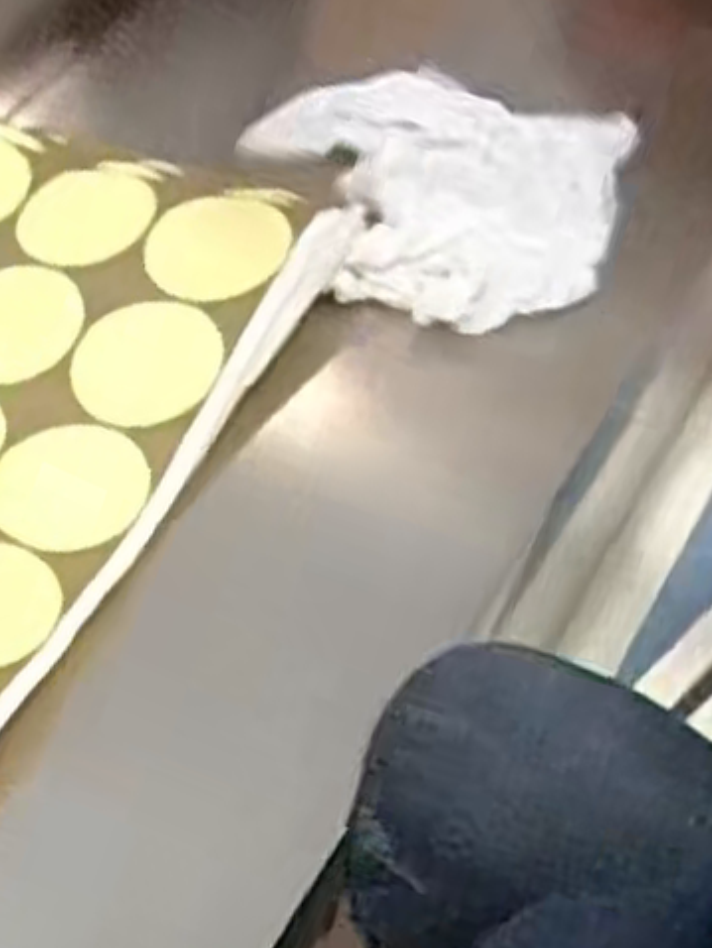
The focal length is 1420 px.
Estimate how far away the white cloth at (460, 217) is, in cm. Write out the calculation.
Endpoints: (236, 149), (613, 236)
True size ≈ 21.2 cm
Size in the image = sqrt((613 - 236)^2 + (236 - 149)^2) = 387 px
Distance from the camera = focal length * true size / size in the image = 1420 * 21.2 / 387 = 77.8 cm
